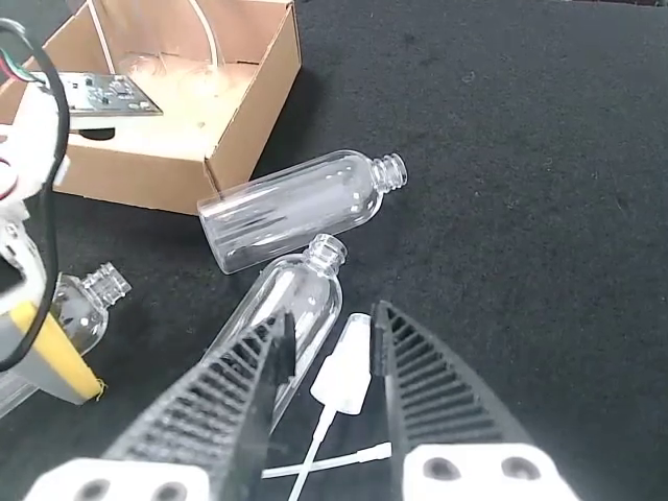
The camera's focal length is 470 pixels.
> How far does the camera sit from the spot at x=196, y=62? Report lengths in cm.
34.6 centimetres.
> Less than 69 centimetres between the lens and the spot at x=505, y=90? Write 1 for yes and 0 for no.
1
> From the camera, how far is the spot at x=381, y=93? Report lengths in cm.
31.7 centimetres.
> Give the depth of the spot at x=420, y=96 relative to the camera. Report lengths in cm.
31.2 centimetres.
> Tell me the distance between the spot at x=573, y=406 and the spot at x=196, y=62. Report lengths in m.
0.325 metres.
